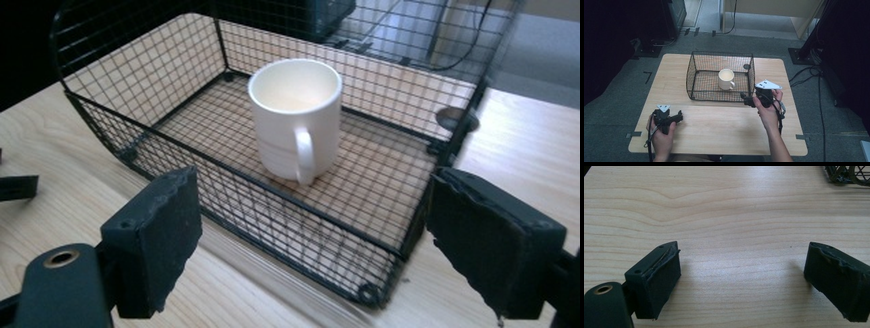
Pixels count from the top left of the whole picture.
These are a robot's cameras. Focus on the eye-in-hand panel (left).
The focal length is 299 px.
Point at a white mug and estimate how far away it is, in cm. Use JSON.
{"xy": [294, 116], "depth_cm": 23.3}
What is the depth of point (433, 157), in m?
0.318
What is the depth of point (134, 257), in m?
0.062
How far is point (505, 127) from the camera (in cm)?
33.7
